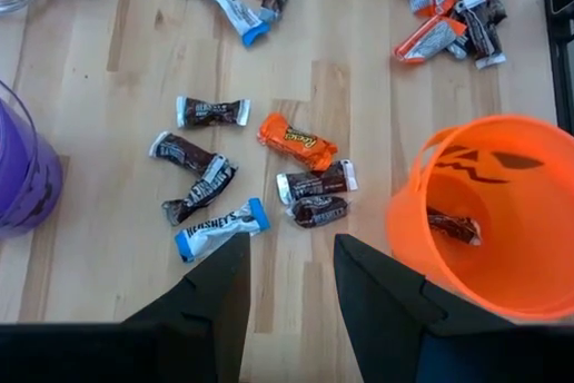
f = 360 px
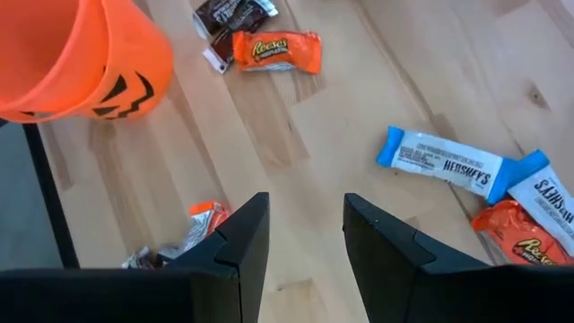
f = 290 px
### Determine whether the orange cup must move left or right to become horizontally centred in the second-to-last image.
left

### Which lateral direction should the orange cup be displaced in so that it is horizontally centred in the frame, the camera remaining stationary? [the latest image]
right

